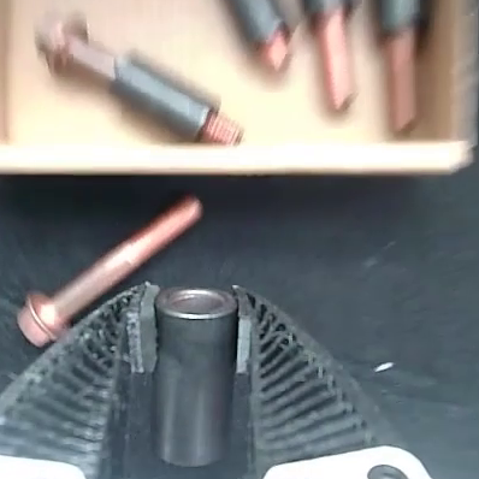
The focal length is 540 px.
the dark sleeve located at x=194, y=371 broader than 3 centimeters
No
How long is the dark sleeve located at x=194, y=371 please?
About 4.2 centimeters
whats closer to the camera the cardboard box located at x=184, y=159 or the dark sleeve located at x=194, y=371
The dark sleeve
